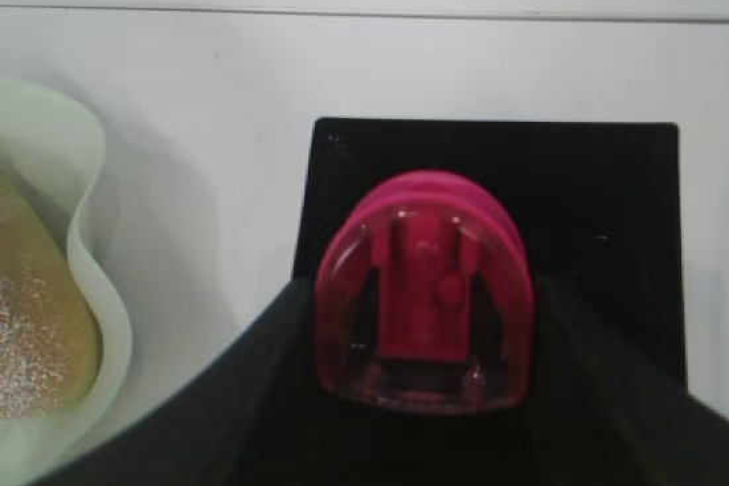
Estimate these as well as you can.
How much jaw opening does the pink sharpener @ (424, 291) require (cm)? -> about 3.6 cm
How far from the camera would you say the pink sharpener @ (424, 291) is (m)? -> about 0.107 m
